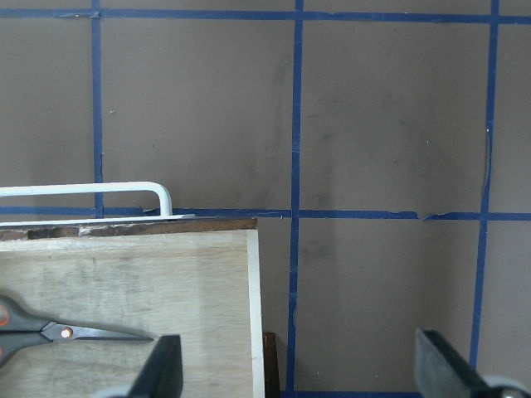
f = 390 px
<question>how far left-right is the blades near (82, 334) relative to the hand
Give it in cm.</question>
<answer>18.6 left</answer>
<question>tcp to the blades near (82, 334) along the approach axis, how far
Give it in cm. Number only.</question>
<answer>18.8</answer>
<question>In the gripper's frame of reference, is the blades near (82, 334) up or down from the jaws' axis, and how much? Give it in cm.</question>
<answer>8.8 down</answer>
